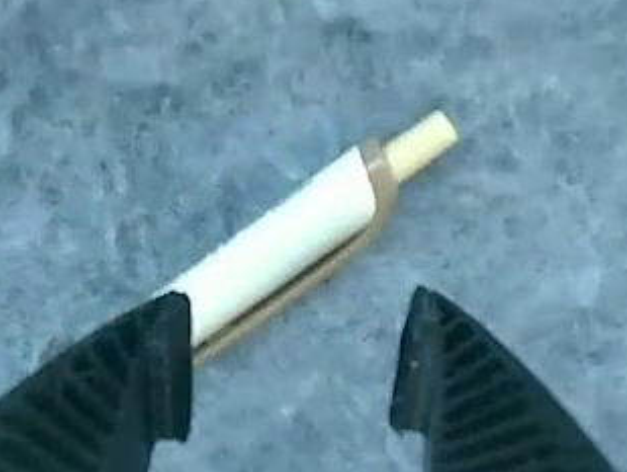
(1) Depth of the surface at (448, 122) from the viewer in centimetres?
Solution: 13.6cm
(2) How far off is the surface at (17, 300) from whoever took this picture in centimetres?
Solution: 16.0cm
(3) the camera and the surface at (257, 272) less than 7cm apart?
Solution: nope
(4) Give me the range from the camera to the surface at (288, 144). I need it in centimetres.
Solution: 14.6cm
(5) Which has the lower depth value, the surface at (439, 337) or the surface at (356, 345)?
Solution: the surface at (439, 337)
